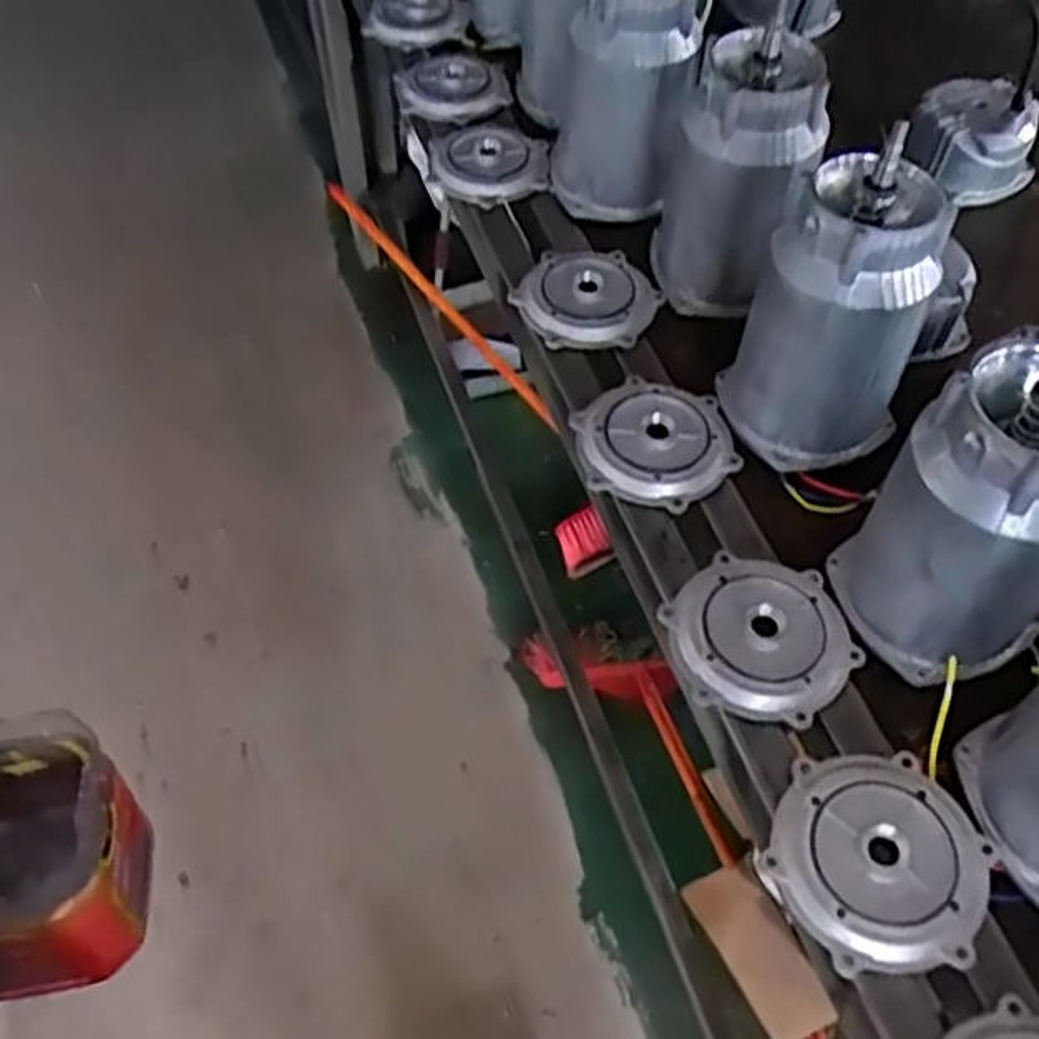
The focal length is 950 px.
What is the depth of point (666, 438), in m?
0.768
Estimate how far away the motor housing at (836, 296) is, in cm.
71.2
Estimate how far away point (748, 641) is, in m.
0.662
